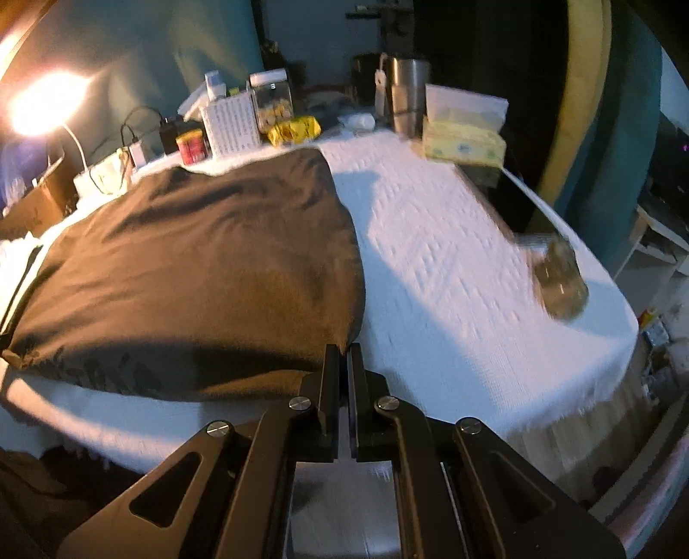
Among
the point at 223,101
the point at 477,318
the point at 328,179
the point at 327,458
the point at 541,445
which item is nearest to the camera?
the point at 327,458

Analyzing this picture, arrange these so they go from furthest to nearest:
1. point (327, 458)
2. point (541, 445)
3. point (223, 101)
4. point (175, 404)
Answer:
point (223, 101), point (175, 404), point (541, 445), point (327, 458)

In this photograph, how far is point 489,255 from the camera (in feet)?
0.69

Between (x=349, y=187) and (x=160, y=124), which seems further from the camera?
(x=160, y=124)

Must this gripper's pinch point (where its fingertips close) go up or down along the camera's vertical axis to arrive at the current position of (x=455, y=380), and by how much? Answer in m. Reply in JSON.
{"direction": "down", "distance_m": 0.023}

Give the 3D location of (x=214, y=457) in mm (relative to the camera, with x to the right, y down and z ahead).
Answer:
(-33, 46, 52)

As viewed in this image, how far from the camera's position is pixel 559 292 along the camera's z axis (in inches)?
6.00

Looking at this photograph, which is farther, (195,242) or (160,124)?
(160,124)

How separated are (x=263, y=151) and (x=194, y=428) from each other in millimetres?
442

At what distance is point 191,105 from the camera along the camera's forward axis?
384mm

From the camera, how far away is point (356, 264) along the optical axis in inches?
7.38

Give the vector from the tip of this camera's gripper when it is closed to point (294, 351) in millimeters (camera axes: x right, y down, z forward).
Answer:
(-28, 4, 17)

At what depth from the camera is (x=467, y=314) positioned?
0.17 meters

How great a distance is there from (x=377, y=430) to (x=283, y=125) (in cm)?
47.2

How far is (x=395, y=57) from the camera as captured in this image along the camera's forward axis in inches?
13.18

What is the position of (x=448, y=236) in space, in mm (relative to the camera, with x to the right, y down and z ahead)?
(99, -42, 230)

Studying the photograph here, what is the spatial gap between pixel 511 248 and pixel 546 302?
2.77 inches

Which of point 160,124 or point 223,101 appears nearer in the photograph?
point 223,101

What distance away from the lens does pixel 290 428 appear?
66 millimetres

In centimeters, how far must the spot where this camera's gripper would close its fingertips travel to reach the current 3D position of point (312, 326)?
3.4

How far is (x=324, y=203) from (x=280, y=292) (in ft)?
0.36

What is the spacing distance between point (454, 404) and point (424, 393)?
0.065 ft

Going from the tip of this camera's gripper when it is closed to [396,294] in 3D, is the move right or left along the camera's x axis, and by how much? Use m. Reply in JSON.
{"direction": "right", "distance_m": 0.039}

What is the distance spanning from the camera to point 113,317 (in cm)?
15.3

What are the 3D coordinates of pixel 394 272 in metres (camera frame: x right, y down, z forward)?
(0.041, -0.007, 0.203)

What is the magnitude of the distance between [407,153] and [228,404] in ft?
1.30

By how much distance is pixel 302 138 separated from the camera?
0.42m
